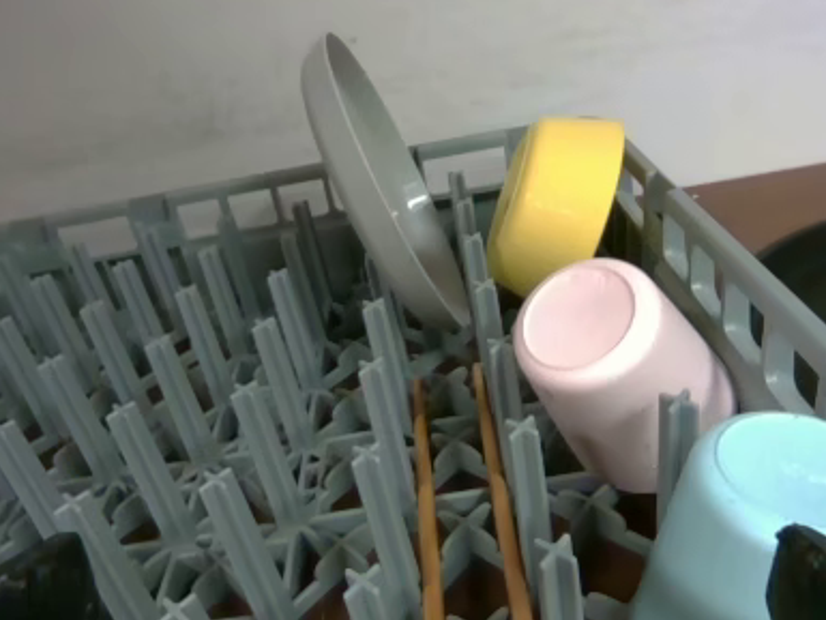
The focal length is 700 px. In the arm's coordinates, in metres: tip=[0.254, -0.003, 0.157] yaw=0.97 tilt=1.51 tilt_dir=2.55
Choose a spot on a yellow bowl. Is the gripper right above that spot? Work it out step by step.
Yellow bowl: pixel (567, 161)
Going straight down, the gripper lands: below the image
Gap right in the image ≈ 0.061 m
Gap up in the image ≈ 0.291 m
Image right, in the arm's axes = (cos(yaw), sin(yaw)) = (cos(0.97), sin(0.97)) = (0.565, 0.825)
Image up, in the arm's axes = (-sin(yaw), cos(yaw)) = (-0.825, 0.565)
Move = gap right × image right + gap up × image up = 0.061 × (0.565, 0.825) + 0.291 × (-0.825, 0.565) = (-0.206, 0.215) m
Target = tip + move = (0.254, -0.003) + (-0.206, 0.215) = (0.048, 0.212) m
Distance to move = √((-0.206)² + 0.215²) = 0.298 m
Lined up (within 0.02 m)? 0.298 ≥ 0.02, so no
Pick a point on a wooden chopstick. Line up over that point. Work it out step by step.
Wooden chopstick: pixel (518, 599)
Going straight down, the gripper lands: below the image
Gap right in the image ≈ 0.007 m
Gap up in the image ≈ 0.107 m
Image right, in the arm's axes = (cos(yaw), sin(yaw)) = (cos(0.97), sin(0.97)) = (0.565, 0.825)
Image up, in the arm's axes = (-sin(yaw), cos(yaw)) = (-0.825, 0.565)
Move = gap right × image right + gap up × image up = 0.007 × (0.565, 0.825) + 0.107 × (-0.825, 0.565) = (-0.084, 0.066) m
Target = tip + move = (0.254, -0.003) + (-0.084, 0.066) = (0.170, 0.063) m
Distance to move = √((-0.084)² + 0.066²) = 0.107 m
Lined up to begin with (within 0.02 m)? 0.107 ≥ 0.02, so no
